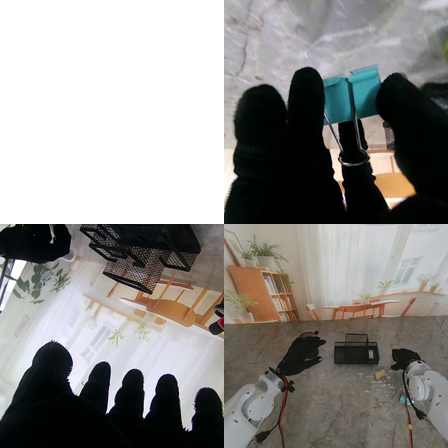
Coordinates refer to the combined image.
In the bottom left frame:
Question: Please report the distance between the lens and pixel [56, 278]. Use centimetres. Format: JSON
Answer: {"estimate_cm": 104.4}

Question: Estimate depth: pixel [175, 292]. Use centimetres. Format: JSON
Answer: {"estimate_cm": 51.3}

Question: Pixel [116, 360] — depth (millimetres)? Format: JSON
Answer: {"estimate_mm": 549}

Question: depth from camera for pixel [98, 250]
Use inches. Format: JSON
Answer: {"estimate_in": 13.5}

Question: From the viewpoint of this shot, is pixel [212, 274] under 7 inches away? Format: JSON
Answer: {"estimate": false}

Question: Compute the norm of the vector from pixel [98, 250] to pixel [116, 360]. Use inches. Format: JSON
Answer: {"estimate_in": 12.8}

